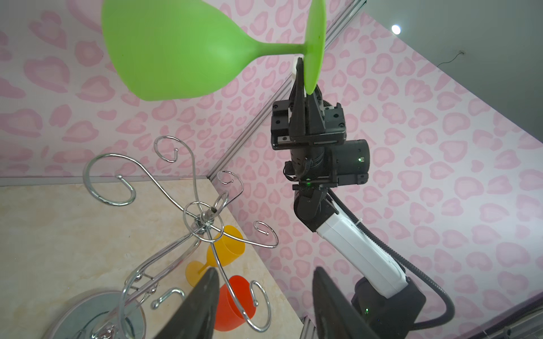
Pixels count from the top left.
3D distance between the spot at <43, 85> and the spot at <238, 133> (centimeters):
61
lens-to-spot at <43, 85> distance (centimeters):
34
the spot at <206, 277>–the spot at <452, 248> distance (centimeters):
86
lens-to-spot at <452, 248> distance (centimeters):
62
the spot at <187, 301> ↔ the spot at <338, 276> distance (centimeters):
83
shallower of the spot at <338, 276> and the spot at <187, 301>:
spot at <187, 301>
